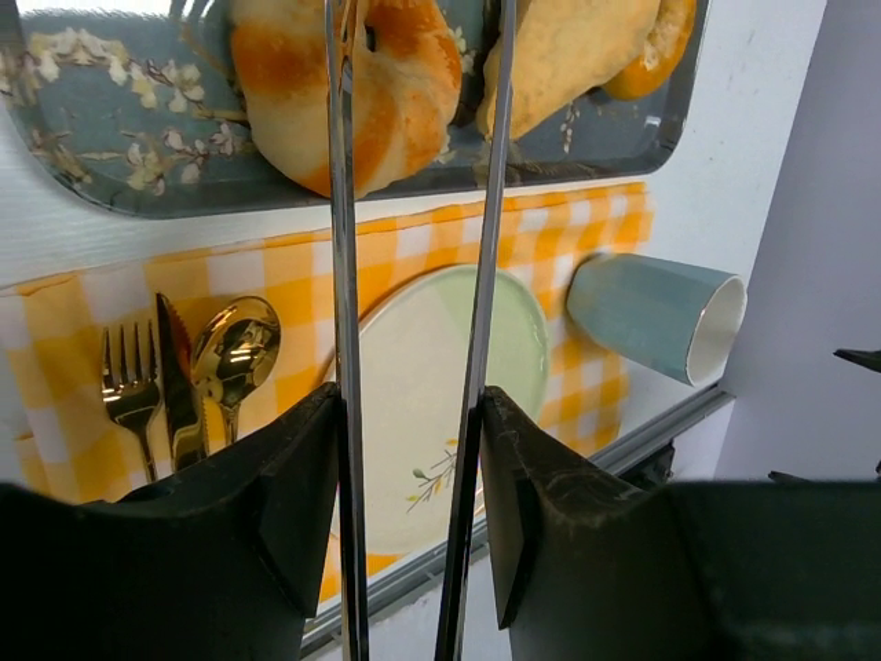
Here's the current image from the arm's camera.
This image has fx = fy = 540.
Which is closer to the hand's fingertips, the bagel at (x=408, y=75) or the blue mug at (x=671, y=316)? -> bagel
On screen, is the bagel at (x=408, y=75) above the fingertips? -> yes
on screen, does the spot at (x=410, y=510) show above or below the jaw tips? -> below
